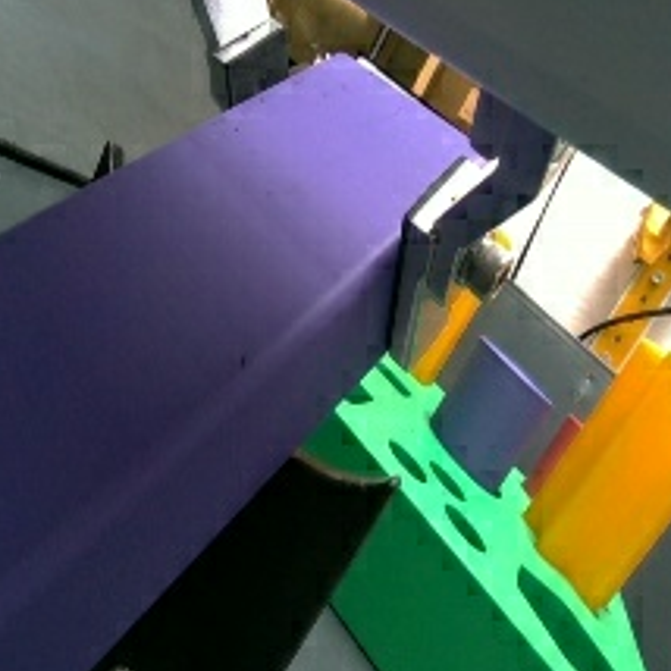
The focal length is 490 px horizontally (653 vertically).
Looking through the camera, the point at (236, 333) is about 0.088 m away.
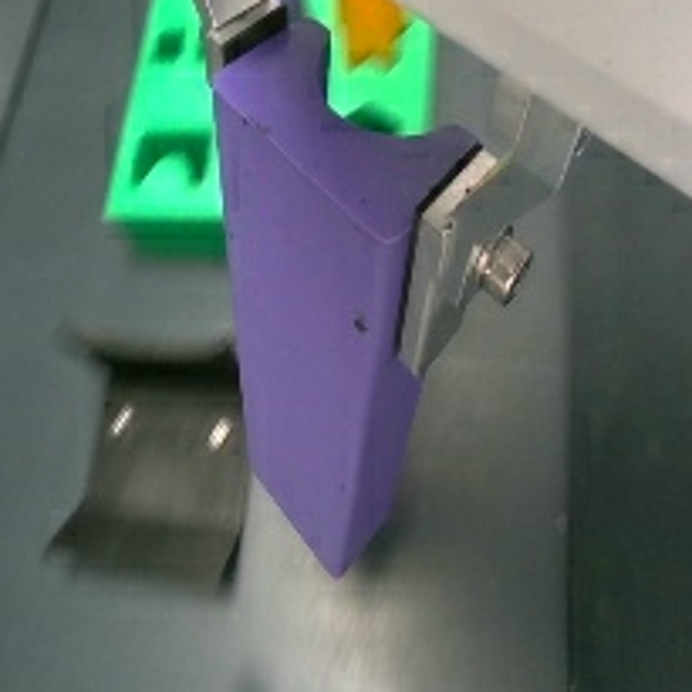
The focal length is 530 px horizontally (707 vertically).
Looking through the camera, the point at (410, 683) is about 0.315 m away.
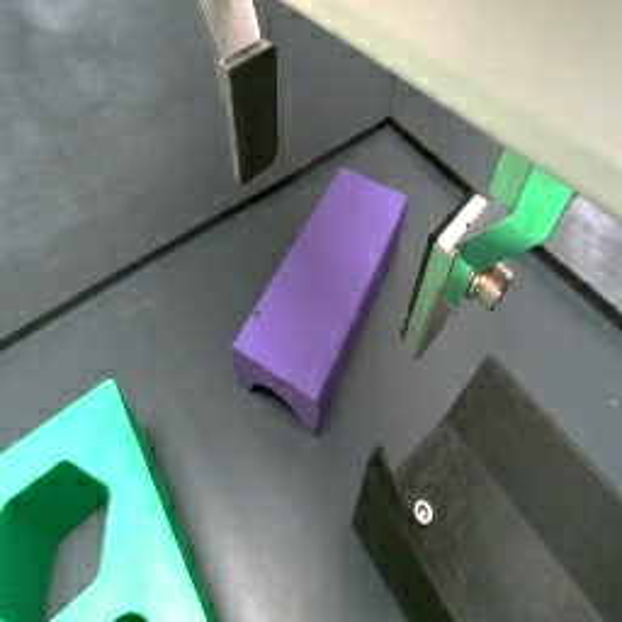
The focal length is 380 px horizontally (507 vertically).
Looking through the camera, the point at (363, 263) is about 0.256 m away.
